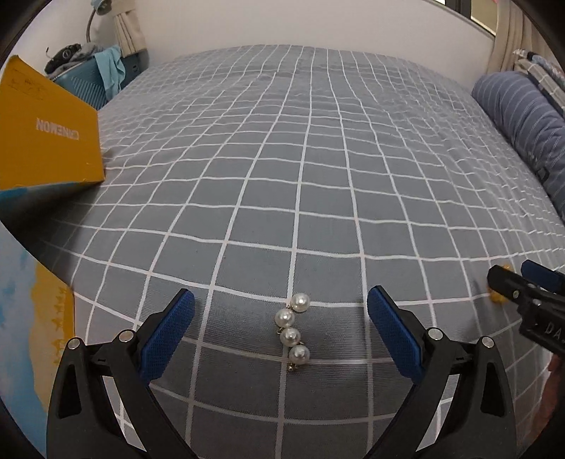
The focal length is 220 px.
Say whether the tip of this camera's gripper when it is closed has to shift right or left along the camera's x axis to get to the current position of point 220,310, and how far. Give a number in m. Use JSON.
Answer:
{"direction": "left", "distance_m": 0.037}

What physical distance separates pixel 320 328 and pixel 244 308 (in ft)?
0.155

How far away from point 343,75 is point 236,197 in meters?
0.562

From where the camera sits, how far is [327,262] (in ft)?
0.479

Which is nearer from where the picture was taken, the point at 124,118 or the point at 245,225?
the point at 245,225

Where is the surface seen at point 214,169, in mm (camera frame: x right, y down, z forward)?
(-71, -67, 216)

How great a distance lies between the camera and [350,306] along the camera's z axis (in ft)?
0.412

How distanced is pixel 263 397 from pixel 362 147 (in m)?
0.278

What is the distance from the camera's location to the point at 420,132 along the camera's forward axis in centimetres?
30.4

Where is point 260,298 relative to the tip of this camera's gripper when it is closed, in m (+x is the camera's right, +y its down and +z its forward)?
(-0.013, 0.006, -0.001)

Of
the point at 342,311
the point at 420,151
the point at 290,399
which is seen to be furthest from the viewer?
the point at 420,151

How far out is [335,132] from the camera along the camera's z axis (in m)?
0.274

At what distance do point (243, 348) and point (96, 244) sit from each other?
0.564ft

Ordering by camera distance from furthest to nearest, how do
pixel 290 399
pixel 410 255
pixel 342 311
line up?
1. pixel 410 255
2. pixel 342 311
3. pixel 290 399

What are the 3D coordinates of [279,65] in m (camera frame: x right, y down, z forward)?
(-0.005, -0.503, 0.514)

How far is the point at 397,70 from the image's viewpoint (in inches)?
20.01

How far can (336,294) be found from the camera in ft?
0.431

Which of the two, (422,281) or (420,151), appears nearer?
(422,281)

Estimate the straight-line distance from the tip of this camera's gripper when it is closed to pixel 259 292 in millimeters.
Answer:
14

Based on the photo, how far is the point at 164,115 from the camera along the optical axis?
1.161ft

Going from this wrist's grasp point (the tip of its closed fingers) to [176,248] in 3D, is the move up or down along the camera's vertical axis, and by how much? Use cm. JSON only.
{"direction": "up", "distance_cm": 2.2}

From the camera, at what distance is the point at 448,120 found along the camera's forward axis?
1.230ft

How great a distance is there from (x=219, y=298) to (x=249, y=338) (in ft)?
0.105

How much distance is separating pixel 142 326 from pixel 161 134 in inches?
13.23

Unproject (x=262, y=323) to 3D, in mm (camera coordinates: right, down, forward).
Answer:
(-11, 54, 119)

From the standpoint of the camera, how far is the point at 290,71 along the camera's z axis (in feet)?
1.612

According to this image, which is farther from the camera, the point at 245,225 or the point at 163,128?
the point at 163,128
